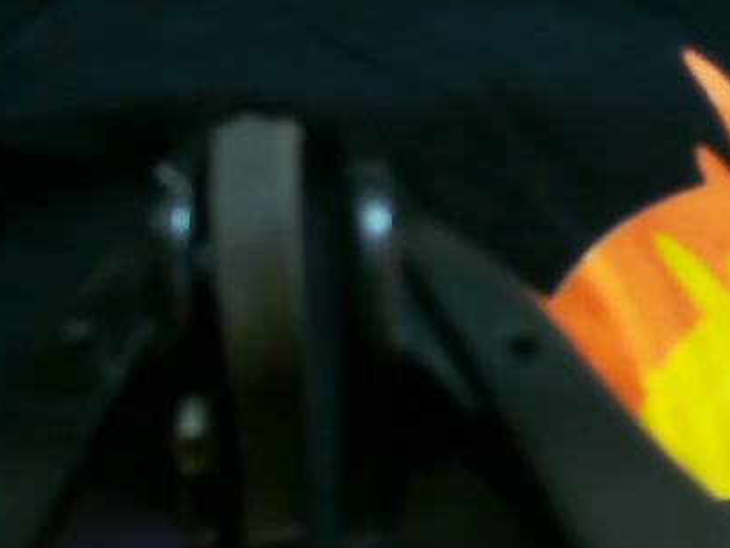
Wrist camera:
**Question:** I'd like to know which is nearer the camera: pixel (432, 520) or pixel (20, 536).
**Answer:** That would be pixel (20, 536).

**Question:** Roughly how far is pixel (20, 536) from pixel (272, 505) in the actual scene?
**Answer:** Somewhere around 3.9cm.

**Question:** For my depth test, please say which of pixel (272, 505) and pixel (489, 532) is the farther object.
**Answer:** It would be pixel (272, 505).

**Question:** Quick one: depth of pixel (460, 468)?
**Answer:** Pixel (460, 468) sits about 8.0cm away.

**Question:** Estimate the distance from the camera to pixel (480, 298).
**Answer:** About 8.9cm.

**Question:** I'd like to know the distance between pixel (460, 468) and pixel (432, 520).
**Answer:** Just about 1.1cm.

**Question:** I'm wondering how far pixel (489, 532) is from pixel (480, 298).
**Answer:** ~2.2cm

